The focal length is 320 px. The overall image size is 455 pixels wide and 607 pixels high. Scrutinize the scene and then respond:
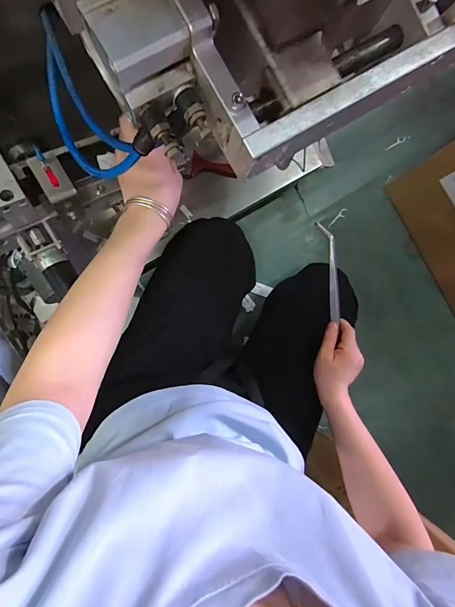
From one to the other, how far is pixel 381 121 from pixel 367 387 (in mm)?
779

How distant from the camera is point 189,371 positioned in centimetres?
52.8

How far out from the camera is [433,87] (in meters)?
0.93

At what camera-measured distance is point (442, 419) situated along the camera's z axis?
0.98 m

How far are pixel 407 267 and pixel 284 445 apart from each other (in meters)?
0.74

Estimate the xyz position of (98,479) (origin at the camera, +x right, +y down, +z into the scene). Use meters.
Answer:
(-0.082, 0.113, 0.208)

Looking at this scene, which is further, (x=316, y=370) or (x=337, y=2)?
(x=316, y=370)

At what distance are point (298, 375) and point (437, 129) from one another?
82.3 centimetres

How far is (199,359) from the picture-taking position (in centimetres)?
53.8

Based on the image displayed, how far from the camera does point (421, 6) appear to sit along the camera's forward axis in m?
0.24

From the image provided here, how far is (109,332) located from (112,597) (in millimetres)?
235

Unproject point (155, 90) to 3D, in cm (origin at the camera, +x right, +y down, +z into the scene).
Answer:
(-5.0, -14.8, 22.6)

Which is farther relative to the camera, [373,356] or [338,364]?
[373,356]

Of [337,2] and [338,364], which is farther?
[338,364]

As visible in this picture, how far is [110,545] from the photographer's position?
170 mm

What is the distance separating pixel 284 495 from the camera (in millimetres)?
264

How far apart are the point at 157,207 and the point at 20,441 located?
0.27m

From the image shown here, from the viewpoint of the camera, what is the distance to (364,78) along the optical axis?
0.752 feet

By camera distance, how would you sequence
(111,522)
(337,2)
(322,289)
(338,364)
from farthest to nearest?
(322,289) > (338,364) > (337,2) > (111,522)

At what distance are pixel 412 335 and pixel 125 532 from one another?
92.8 cm

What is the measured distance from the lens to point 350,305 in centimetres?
66.0

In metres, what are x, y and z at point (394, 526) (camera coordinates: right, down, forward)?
(0.201, 0.268, 0.390)

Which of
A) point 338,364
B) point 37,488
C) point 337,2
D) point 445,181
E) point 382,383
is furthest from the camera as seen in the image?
point 382,383
